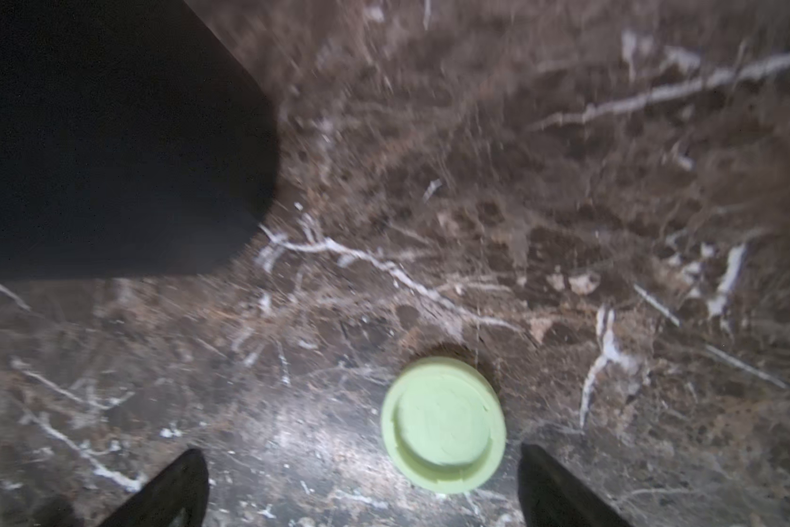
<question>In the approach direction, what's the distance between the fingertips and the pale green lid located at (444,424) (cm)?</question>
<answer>Roughly 9.1 cm.</answer>
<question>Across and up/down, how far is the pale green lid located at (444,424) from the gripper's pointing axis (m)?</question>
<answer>Move 0.055 m to the right and 0.088 m down.</answer>
